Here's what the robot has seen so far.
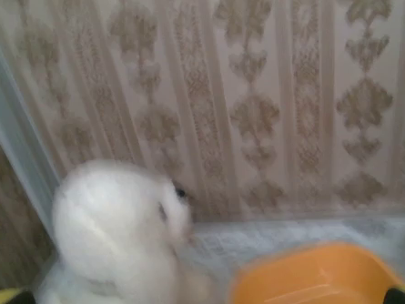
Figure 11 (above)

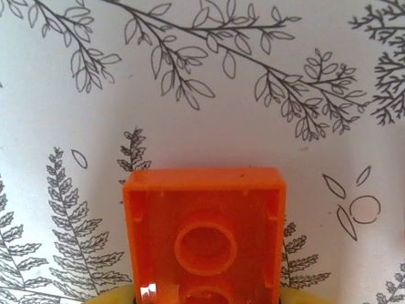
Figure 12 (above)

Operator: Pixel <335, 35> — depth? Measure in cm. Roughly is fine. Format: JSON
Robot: {"estimate_cm": 7}
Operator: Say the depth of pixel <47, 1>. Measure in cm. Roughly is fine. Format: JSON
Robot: {"estimate_cm": 7}
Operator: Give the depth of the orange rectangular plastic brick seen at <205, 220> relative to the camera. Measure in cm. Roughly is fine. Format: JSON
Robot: {"estimate_cm": 7}
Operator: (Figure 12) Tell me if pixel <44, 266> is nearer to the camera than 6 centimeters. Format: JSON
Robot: {"estimate": false}
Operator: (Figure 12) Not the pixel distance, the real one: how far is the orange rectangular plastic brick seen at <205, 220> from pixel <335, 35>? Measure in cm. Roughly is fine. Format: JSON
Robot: {"estimate_cm": 5}
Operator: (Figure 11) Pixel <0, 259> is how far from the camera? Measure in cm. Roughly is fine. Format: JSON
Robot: {"estimate_cm": 51}
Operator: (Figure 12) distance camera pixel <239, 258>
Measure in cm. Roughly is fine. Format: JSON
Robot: {"estimate_cm": 8}
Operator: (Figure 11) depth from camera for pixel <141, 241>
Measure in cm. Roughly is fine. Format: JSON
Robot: {"estimate_cm": 29}
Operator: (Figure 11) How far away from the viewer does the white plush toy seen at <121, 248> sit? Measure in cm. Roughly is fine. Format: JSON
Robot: {"estimate_cm": 28}
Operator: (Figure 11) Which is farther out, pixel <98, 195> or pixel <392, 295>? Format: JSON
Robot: {"estimate": "pixel <98, 195>"}
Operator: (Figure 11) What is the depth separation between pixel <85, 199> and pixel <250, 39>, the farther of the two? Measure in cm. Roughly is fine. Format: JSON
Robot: {"estimate_cm": 16}
